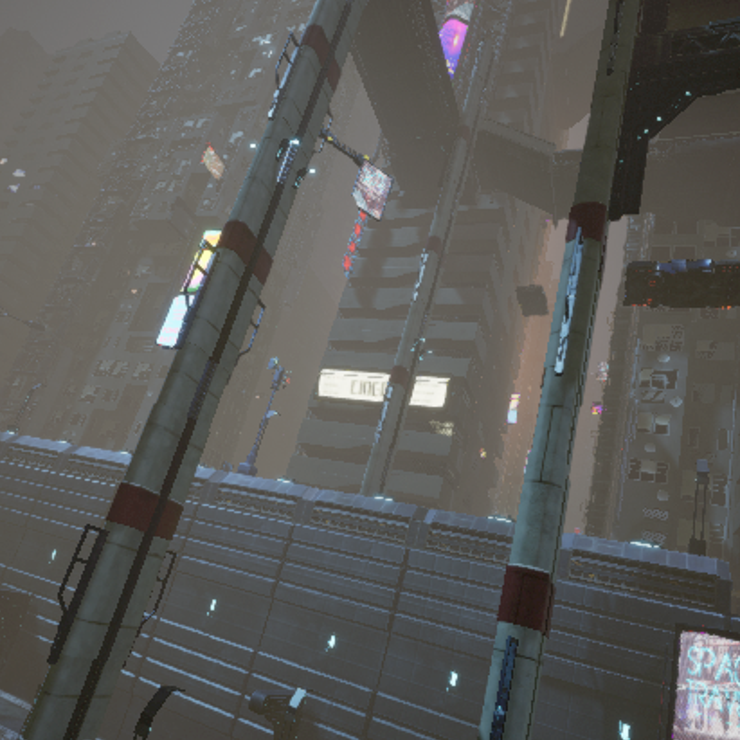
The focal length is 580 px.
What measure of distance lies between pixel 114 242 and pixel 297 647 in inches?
2202

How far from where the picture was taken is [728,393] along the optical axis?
35.8 m

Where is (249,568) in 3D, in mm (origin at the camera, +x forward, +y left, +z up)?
(27059, 5916, -9717)

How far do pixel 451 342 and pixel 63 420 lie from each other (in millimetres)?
40683

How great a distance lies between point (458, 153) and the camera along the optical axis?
39.2 m

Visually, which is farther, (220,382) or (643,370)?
(643,370)

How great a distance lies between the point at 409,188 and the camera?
4785cm

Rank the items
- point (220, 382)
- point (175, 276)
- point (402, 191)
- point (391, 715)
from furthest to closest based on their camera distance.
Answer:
point (175, 276), point (402, 191), point (391, 715), point (220, 382)

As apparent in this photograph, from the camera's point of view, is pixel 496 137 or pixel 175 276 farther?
pixel 175 276

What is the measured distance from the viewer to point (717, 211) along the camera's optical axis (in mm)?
38509

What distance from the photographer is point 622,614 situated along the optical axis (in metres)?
21.0

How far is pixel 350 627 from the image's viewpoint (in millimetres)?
24274

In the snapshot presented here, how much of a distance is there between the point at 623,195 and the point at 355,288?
33.9 m

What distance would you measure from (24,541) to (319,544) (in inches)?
780

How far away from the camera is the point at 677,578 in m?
21.4

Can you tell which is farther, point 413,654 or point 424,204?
point 424,204

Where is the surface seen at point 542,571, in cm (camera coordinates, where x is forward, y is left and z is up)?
(1103, -335, -397)

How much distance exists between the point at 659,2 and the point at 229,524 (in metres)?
26.6

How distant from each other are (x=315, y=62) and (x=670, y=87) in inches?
482

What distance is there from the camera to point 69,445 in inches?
1445

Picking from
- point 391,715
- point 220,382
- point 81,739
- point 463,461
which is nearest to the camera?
point 81,739

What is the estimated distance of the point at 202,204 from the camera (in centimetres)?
6119

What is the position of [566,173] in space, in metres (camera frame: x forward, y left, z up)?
(39.14, -12.58, 12.44)
